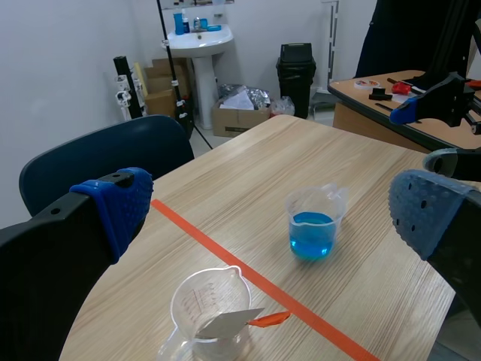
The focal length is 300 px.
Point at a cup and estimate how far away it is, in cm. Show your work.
Position in the image: (316, 210)
Opposite edges: (316, 187), (316, 259)
Size in pixels = 259 − 187 = 72 px
True size ≈ 12.0 cm
Depth = focal length × true size / size in pixels = 300 × 12.0 / 72 = 50.0 cm
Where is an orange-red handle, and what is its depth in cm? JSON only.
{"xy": [273, 320], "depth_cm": 24.2}
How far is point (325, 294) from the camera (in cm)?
43.4
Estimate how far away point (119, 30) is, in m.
2.10
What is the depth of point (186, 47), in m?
2.33
